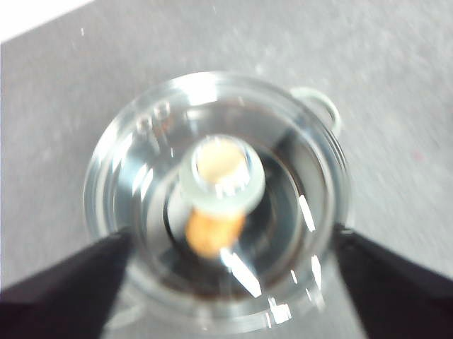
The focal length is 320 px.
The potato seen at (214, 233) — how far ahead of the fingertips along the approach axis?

14.4 cm

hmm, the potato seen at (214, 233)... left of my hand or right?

left

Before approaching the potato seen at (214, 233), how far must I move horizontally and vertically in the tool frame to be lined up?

1.6 cm left, 8.8 cm down

